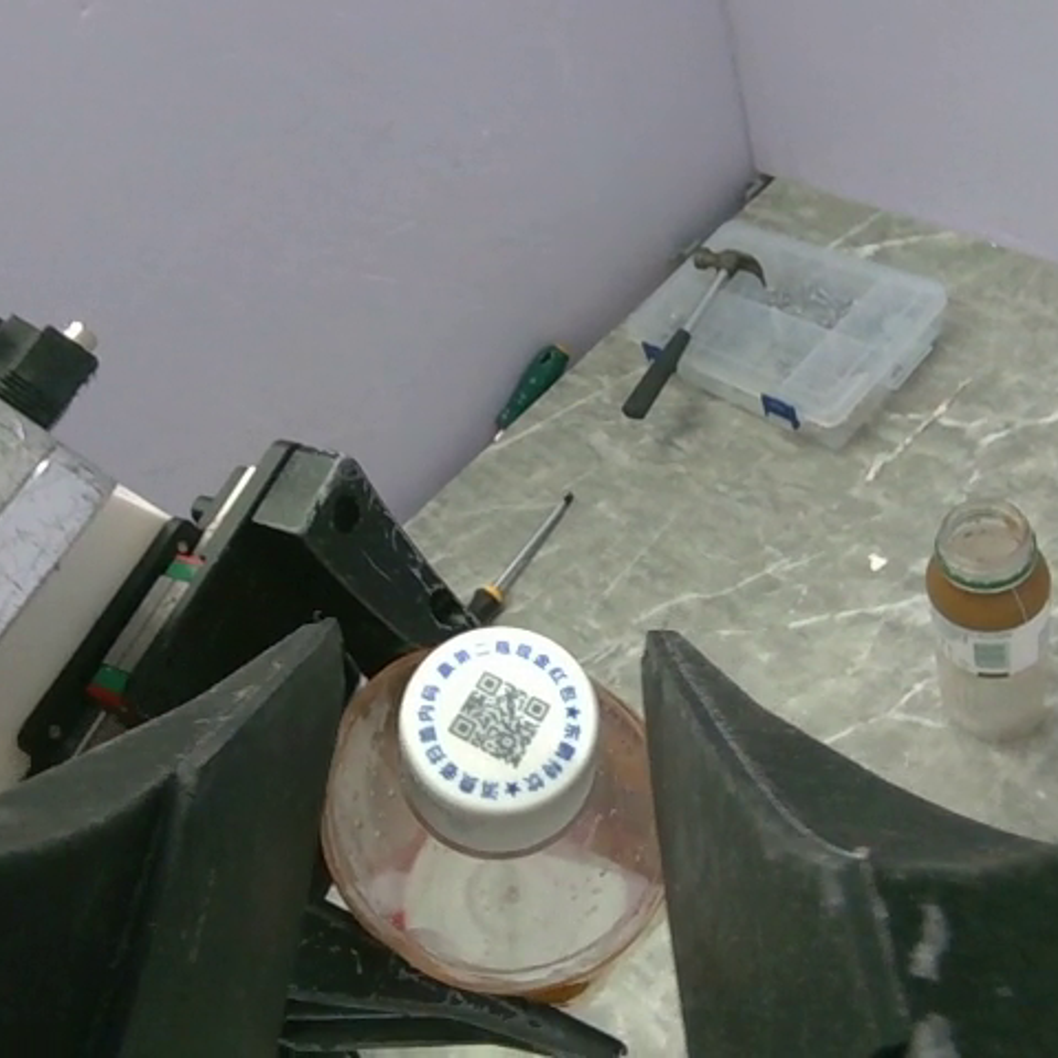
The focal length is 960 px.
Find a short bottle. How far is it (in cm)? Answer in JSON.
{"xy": [490, 816], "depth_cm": 12.9}
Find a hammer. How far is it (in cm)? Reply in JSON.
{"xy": [724, 263], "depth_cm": 73.5}
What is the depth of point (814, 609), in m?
0.605
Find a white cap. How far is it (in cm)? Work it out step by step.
Pixel: (497, 726)
Edges: (499, 629), (499, 854)
Size in the image = 854 - 629 = 225 px
Actual size ≈ 3.2 cm
Distance from the camera = focal length * actual size / size in the image = 960 * 3.2 / 225 = 13.7 cm
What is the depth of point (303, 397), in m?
0.716
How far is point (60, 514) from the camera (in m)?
0.127
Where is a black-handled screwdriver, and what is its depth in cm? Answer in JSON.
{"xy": [497, 596], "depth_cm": 69.9}
